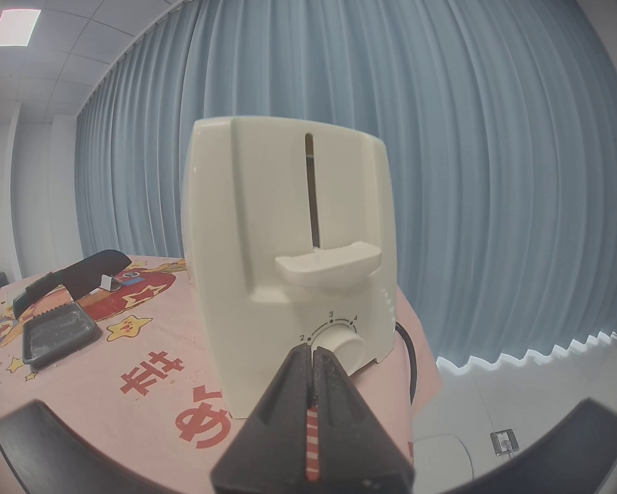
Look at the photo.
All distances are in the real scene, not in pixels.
Distance (point column 287, row 213, point column 380, row 92): 93 centimetres
Distance (point column 288, row 193, point column 372, row 204): 5 centimetres
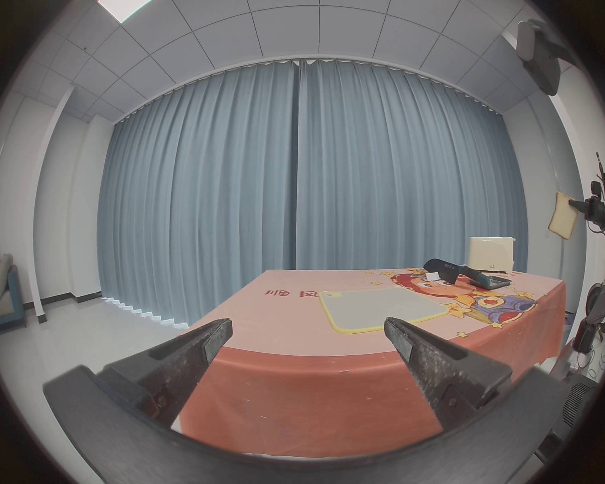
Distance (point column 385, row 365, point column 161, row 294): 197 centimetres
Distance (point column 450, row 284, point column 393, row 216): 86 centimetres
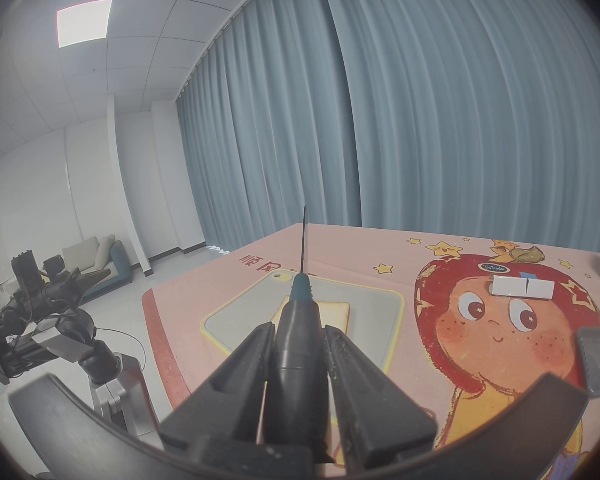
Distance (point column 409, row 304, point column 443, row 102): 92 centimetres
Distance (point column 314, row 254, point column 398, row 133): 77 centimetres
